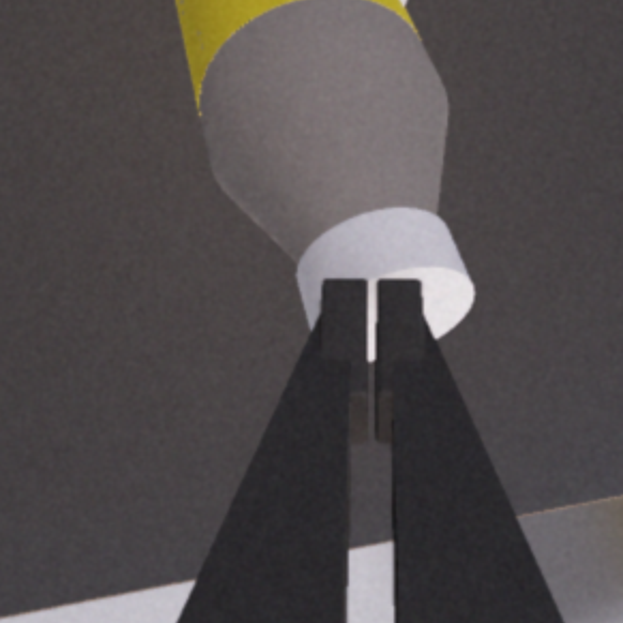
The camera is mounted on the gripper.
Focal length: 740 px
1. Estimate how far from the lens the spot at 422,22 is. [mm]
Approximately 260 millimeters.
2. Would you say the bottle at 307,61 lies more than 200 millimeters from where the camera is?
No.
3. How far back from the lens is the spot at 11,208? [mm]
296 millimeters or so.
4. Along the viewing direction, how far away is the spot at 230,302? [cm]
39 centimeters.
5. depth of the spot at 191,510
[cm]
About 63 centimeters.
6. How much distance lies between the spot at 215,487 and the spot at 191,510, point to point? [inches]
I get 2 inches.
